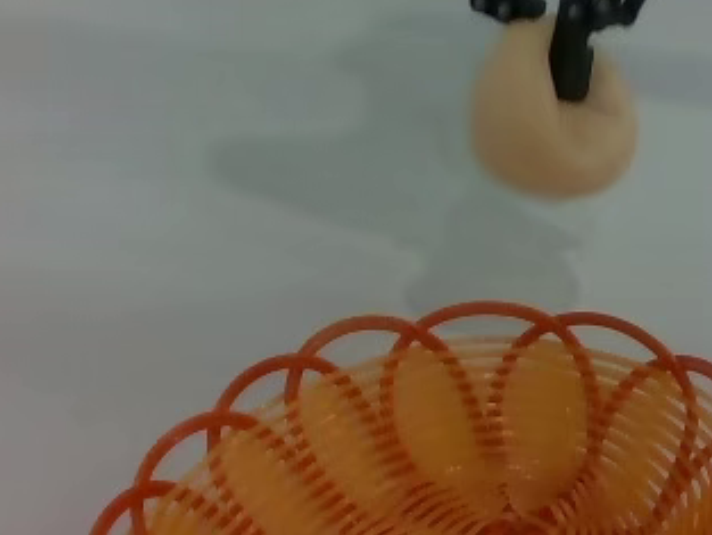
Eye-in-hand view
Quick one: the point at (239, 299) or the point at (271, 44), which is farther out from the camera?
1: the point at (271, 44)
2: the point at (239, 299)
1
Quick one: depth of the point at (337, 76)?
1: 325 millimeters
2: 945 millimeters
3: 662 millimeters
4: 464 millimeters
3
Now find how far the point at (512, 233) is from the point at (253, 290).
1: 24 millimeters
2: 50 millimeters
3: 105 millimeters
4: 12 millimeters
3
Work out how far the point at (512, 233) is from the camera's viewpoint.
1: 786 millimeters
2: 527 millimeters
2
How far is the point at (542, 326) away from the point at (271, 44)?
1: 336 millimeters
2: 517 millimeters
1
